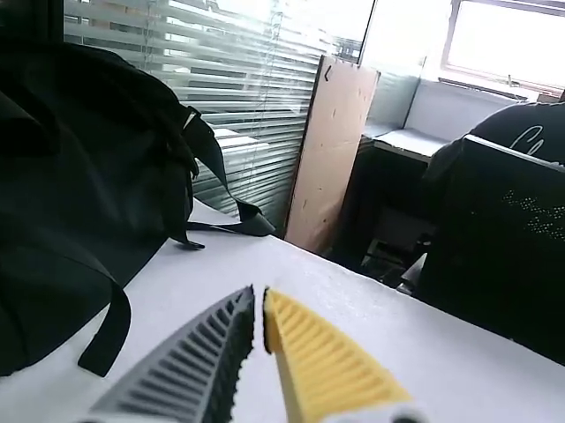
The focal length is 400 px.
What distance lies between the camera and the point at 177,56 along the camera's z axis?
621 mm

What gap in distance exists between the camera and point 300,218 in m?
1.16

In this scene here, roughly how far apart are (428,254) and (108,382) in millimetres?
508

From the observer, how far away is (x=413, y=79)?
183.9 centimetres

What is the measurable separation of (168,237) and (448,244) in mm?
421

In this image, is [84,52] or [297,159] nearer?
[84,52]

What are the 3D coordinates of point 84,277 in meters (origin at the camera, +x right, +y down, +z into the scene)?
(-0.168, 0.054, 0.337)

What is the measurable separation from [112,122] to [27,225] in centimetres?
18.6

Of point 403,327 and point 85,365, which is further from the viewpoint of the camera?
point 403,327

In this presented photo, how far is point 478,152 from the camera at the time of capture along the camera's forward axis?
1.718ft

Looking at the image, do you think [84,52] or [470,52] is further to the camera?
[470,52]

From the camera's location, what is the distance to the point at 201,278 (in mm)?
441

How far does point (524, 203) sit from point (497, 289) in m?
0.15

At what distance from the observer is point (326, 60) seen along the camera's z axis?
95.7 cm

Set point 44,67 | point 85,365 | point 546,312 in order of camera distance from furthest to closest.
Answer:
point 546,312, point 44,67, point 85,365

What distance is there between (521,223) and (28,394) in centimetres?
57.1

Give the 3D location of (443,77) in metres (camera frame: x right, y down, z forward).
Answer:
(0.765, -0.651, 1.919)

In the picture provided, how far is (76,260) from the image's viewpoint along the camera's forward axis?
11.67 inches

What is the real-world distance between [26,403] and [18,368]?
3.1cm

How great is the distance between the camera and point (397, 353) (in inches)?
15.63

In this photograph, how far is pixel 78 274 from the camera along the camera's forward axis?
33.2 cm

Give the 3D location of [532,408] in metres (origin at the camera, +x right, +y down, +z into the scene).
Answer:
(0.230, 0.181, 0.366)

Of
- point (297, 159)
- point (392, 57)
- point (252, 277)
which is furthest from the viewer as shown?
point (392, 57)
